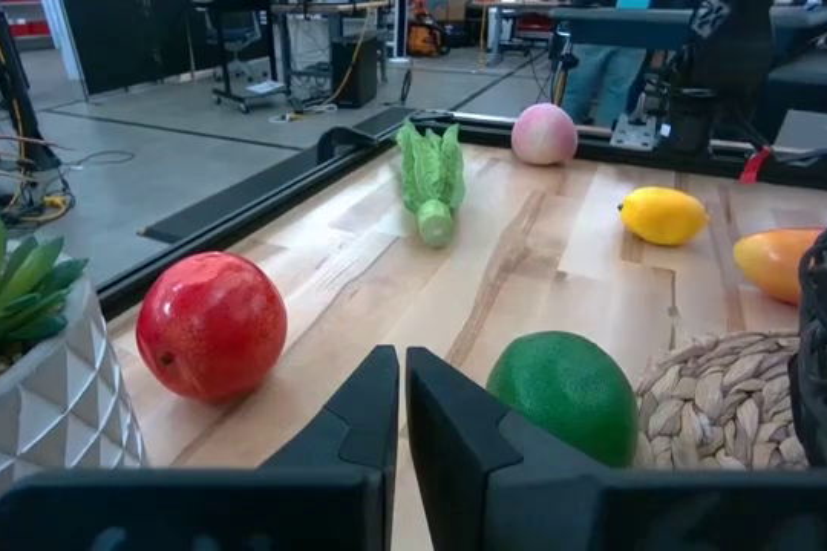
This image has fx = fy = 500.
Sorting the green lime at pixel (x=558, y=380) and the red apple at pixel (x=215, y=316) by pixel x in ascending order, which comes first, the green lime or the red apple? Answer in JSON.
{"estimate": "the red apple"}

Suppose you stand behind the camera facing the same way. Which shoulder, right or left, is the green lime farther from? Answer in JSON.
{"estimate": "left"}

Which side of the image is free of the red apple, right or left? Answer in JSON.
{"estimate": "right"}

